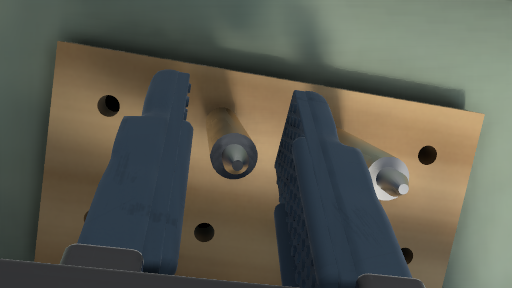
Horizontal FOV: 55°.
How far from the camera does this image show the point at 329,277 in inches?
3.43

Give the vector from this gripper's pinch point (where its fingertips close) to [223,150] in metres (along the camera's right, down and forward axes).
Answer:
(-0.003, 0.009, -0.010)

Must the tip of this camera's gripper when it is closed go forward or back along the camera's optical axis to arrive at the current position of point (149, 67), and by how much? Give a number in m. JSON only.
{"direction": "forward", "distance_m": 0.052}

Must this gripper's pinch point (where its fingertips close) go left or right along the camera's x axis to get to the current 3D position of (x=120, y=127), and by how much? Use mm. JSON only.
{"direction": "left", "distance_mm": 24}

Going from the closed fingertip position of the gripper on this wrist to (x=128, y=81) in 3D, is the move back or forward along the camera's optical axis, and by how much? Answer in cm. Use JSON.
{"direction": "forward", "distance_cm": 5.2}

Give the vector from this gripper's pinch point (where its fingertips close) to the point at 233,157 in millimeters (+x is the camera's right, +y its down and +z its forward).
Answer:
(0, 11, -20)

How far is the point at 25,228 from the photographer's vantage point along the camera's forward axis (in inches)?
9.01

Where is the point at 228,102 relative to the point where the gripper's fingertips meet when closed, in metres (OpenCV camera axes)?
(-0.005, -0.011, 0.058)

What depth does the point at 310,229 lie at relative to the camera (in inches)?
3.89

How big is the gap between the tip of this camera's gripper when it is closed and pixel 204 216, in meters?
0.079

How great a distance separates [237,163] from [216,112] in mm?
69

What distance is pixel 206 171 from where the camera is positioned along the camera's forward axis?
21.6 cm

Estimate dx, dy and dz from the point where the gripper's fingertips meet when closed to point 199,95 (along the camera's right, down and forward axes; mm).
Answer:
(-18, -13, 56)

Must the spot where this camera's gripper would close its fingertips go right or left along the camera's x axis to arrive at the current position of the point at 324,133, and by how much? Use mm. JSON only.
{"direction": "right", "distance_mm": 24}

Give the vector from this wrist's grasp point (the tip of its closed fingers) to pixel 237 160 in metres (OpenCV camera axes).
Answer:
(0.002, 0.012, -0.021)

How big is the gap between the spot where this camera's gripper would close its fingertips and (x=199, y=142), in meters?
0.063

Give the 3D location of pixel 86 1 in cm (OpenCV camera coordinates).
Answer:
(-7.4, -6.2, 21.4)

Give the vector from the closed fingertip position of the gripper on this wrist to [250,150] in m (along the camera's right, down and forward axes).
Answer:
(0.005, 0.009, -0.009)
